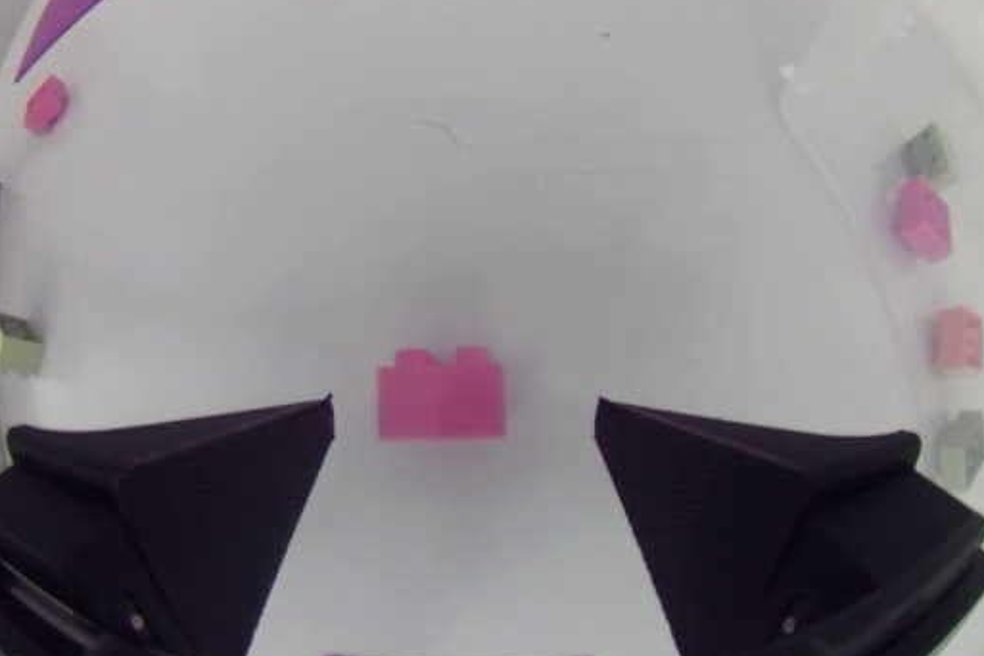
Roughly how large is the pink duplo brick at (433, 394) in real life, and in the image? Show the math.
Real span ≈ 3.1 cm
Edge pixels: (378, 394), (503, 394)
Apparent span = 503 - 378 = 125 px
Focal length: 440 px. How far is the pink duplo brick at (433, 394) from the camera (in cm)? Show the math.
Depth = focal length × real span / apparent span = 440 × 3.1 / 125 = 10.9 cm
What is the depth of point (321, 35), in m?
0.172
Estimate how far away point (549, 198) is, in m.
0.148
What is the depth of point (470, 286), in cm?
14.2
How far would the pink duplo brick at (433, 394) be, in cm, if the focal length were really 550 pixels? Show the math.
Depth = focal length × real span / apparent span = 550 × 3.1 / 125 = 13.6 cm
